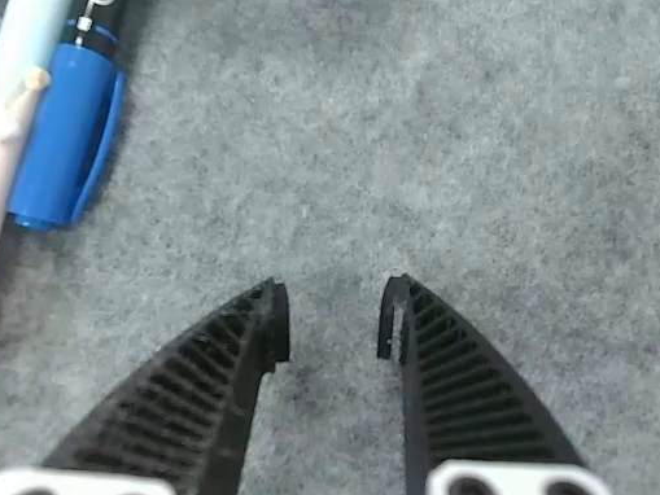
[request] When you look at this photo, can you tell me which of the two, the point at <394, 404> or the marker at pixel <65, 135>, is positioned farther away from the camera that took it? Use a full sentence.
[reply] Between the point at <394, 404> and the marker at pixel <65, 135>, the greater distance from the camera belongs to the point at <394, 404>.
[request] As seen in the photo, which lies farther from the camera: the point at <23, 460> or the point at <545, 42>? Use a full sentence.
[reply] Between the point at <23, 460> and the point at <545, 42>, the one lying at greater depth is the point at <545, 42>.
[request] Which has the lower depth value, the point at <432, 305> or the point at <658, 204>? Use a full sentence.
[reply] Comparing the point at <432, 305> and the point at <658, 204>, the smaller distance from the camera belongs to the point at <432, 305>.
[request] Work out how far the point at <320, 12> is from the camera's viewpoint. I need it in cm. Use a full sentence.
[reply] In this image, the depth of the point at <320, 12> is roughly 14.2 centimetres.
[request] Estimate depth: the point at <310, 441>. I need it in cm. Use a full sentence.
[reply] Along the camera's viewing axis, the point at <310, 441> is 13.8 centimetres out.
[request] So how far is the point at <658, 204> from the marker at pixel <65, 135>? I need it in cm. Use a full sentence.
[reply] Measured point to point, the point at <658, 204> and the marker at pixel <65, 135> are 14.4 centimetres apart.
